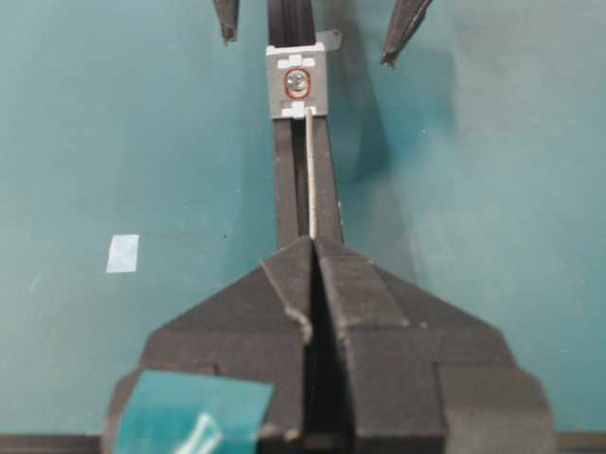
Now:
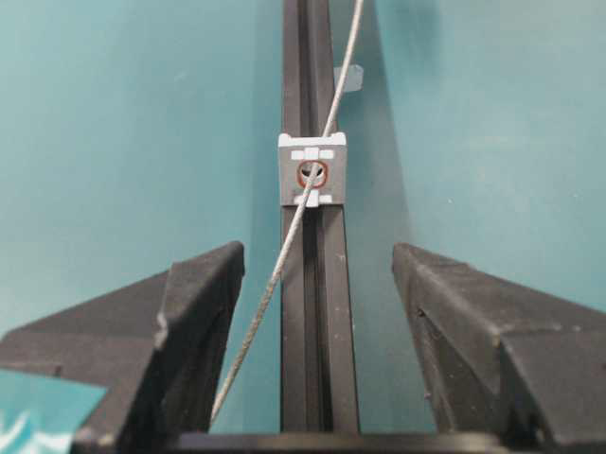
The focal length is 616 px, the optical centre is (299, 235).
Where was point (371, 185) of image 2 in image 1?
[353, 122]
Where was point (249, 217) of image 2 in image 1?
[244, 152]
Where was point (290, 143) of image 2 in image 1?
[275, 51]
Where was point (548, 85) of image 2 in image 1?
[510, 36]
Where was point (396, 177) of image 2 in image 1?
[375, 114]
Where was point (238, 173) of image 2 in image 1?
[232, 118]
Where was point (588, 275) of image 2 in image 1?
[552, 182]
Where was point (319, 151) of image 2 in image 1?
[302, 59]
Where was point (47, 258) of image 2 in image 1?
[62, 194]
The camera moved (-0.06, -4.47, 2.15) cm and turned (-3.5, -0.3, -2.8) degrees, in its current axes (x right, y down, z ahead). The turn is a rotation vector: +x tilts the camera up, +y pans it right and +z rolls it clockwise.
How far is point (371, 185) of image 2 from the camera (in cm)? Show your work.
In image 1: (353, 122)
Lens distortion: small
Without the rotation = (353, 122) rotated by (3.5, 0.3, 2.8) degrees = (363, 85)
Shift in y = 85 - 185 = -100 px
Pixels from centre = 85 - 235 = -150 px
Depth = (focal length · move down - pixels from centre · move ahead) / shift = (616 · (-4.47) - (-150) · 2.15) / (-100) = (-2753.52 - (-322.5)) / (-100) = -2431.02 / (-100) = 24.3 cm
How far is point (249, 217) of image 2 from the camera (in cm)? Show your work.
In image 1: (244, 152)
Lens distortion: small
Without the rotation = (244, 152) rotated by (3.5, 0.3, 2.8) degrees = (252, 111)
Shift in y = 111 - 217 = -106 px
Pixels from centre = 111 - 235 = -124 px
Depth = (focal length · move down - pixels from centre · move ahead) / shift = (616 · (-4.47) - (-124) · 2.15) / (-106) = (-2753.52 - (-266.6)) / (-106) = -2486.92 / (-106) = 23.5 cm
